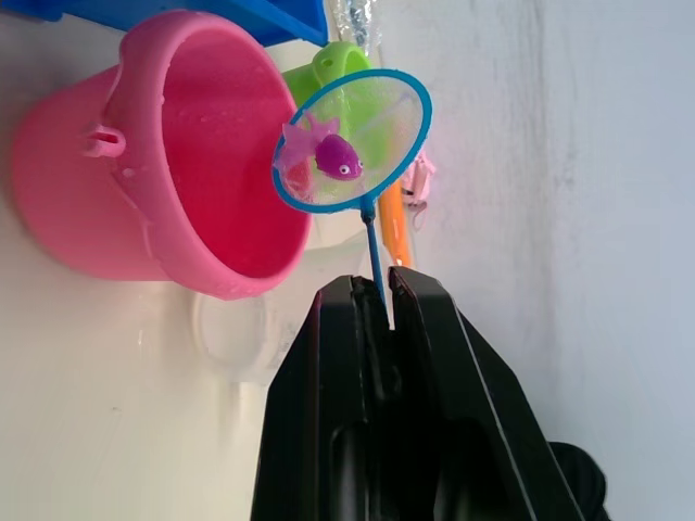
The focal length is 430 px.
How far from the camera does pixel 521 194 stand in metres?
0.79

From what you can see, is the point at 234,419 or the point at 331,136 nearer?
the point at 331,136

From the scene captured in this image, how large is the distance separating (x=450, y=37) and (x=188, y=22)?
2.217 feet

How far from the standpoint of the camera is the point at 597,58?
0.66 metres

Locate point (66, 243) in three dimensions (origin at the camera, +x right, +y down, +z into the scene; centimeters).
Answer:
(-12.1, -0.7, 18.1)

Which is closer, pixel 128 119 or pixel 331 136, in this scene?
pixel 128 119

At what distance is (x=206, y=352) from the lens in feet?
0.92

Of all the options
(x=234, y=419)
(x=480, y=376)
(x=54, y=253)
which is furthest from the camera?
(x=234, y=419)

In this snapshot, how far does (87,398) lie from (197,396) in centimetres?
7.4

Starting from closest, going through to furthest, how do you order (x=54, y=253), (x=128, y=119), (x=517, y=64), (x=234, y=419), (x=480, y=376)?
(x=480, y=376) < (x=128, y=119) < (x=54, y=253) < (x=234, y=419) < (x=517, y=64)

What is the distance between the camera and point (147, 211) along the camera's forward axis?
0.481 feet

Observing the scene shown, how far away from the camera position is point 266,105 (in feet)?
0.73

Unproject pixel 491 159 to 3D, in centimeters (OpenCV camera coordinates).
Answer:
(26.6, -18.5, 77.8)

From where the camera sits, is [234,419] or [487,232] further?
[487,232]

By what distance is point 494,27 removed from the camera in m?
0.69

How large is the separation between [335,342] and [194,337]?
0.755ft

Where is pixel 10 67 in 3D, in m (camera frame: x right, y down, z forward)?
(-0.142, -0.081, 0.176)

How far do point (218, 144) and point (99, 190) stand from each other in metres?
0.09

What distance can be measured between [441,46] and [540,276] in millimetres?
469

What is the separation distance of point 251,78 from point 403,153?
0.09 metres

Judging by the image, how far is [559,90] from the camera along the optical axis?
0.70 metres

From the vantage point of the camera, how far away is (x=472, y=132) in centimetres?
77.0

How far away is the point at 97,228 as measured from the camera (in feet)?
0.55
